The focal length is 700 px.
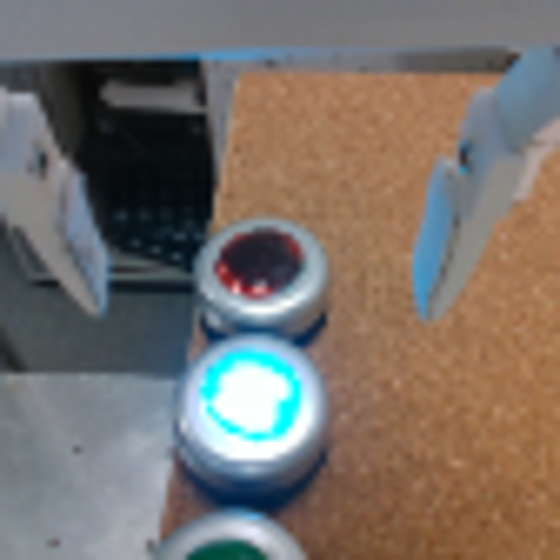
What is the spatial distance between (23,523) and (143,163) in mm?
1210

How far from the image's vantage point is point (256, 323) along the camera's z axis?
326mm

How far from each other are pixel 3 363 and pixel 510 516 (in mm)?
1325

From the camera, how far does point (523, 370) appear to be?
1.130 feet

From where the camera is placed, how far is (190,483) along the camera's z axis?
12.27 inches

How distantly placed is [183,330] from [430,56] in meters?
1.029

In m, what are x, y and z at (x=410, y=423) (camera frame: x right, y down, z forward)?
(0.058, 0.067, 0.329)

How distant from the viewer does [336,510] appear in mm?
306

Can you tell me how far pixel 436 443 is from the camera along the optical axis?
0.323 m

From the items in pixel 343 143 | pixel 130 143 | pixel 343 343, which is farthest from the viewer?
pixel 130 143

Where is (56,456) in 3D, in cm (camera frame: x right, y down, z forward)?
(-25.2, 19.3, 77.5)

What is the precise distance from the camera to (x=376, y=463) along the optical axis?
31.8 cm

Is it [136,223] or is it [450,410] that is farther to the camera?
[136,223]

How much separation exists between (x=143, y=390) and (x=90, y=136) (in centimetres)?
107.1

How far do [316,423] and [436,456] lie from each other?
0.214 feet

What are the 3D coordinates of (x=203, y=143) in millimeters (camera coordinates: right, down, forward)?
(-204, -338, 1721)

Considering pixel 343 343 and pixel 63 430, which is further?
pixel 63 430

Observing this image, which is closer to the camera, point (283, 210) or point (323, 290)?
point (323, 290)

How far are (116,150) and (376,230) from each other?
4.869 ft

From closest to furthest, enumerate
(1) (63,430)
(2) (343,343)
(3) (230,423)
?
(3) (230,423) < (2) (343,343) < (1) (63,430)

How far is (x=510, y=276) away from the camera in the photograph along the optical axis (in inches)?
14.93

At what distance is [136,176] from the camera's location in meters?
1.897

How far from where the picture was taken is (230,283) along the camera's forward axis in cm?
33.1
